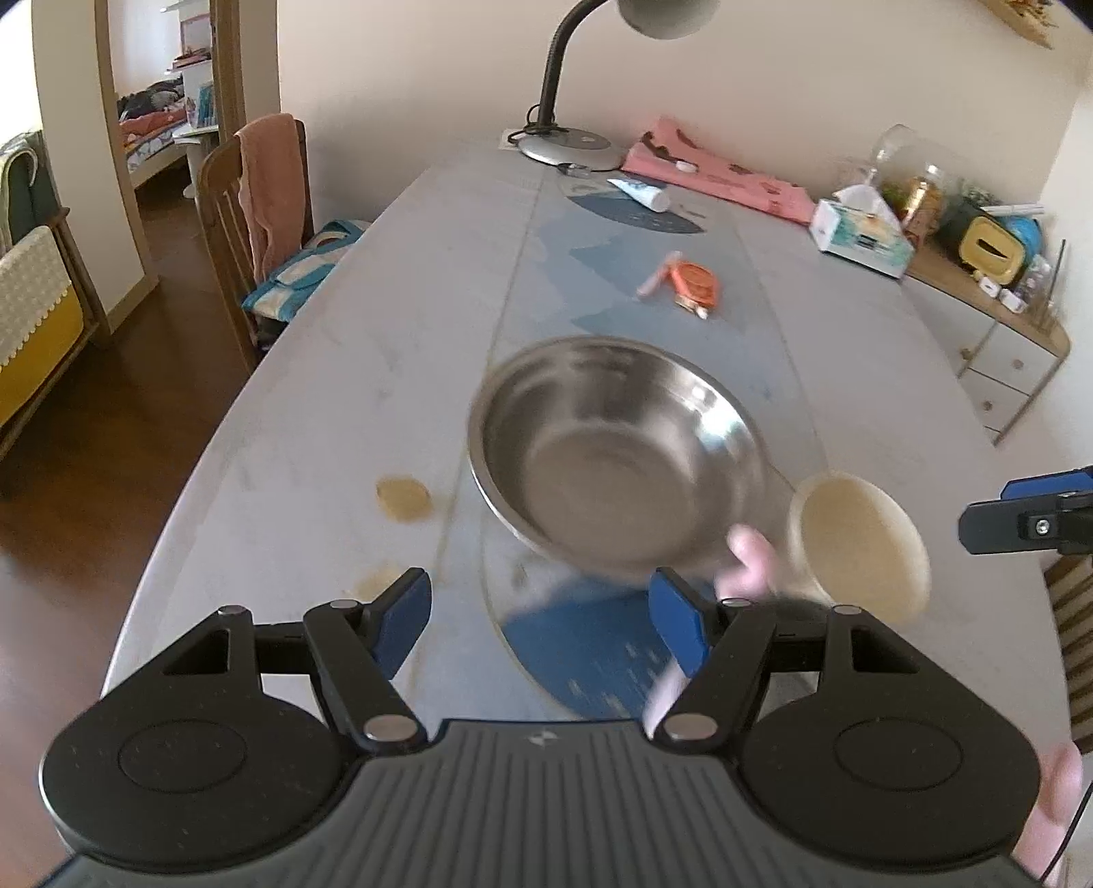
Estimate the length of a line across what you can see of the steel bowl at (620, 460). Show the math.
Actual span ≈ 18.2 cm
Edges: (476, 396), (751, 517)
Span in the image = √((751 - 476)² + (517 - 396)²) = 300 px
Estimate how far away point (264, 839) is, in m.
0.04
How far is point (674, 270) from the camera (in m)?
0.52
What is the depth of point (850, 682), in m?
0.06
